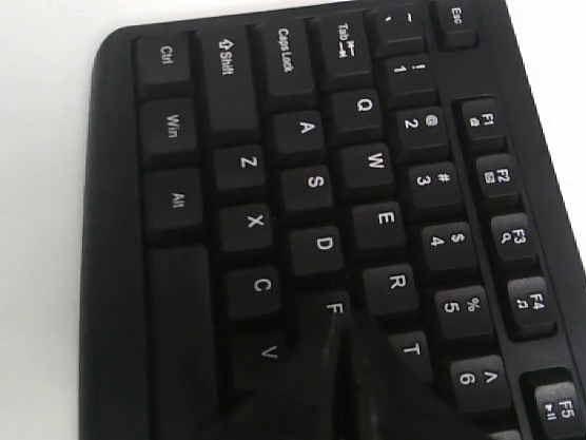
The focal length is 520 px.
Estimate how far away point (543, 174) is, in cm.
16.1
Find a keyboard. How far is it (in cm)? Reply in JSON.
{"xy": [335, 157], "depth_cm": 15.9}
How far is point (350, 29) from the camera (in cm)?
17.2
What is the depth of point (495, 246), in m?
0.151
